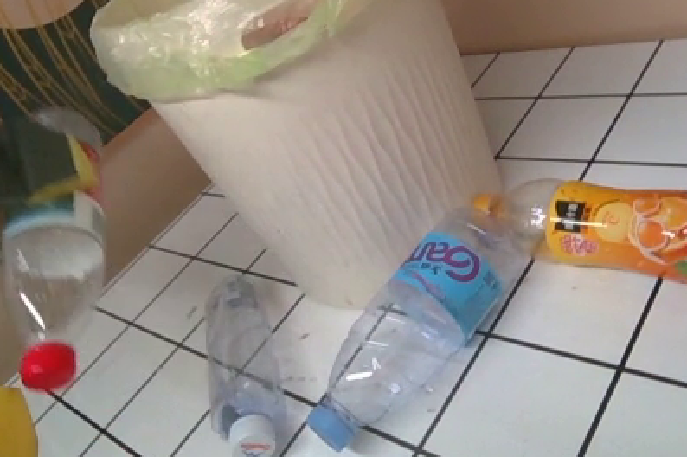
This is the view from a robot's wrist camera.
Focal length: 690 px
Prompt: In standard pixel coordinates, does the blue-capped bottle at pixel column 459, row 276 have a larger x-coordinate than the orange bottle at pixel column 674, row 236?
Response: no

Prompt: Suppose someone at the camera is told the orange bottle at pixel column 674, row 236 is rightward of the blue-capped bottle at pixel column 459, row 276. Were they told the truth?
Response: yes

